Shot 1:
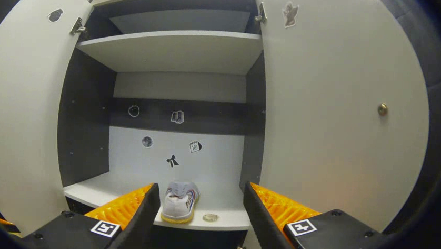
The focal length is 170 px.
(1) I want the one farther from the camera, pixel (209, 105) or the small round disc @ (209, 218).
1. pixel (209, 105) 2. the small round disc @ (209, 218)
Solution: 1
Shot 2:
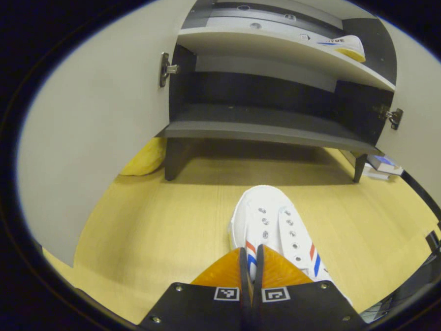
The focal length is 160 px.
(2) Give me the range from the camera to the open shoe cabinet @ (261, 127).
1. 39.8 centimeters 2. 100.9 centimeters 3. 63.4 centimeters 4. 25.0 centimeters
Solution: 4
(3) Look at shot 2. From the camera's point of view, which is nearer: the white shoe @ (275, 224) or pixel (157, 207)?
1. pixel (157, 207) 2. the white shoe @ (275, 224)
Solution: 2
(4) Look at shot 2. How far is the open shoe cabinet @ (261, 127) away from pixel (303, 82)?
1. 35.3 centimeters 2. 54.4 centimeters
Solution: 1
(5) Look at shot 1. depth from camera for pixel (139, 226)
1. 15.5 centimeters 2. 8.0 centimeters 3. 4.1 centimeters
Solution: 2
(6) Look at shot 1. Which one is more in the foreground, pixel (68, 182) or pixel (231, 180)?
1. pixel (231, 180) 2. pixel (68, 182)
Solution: 2
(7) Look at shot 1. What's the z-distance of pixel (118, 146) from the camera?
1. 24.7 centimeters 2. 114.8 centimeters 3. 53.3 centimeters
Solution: 3
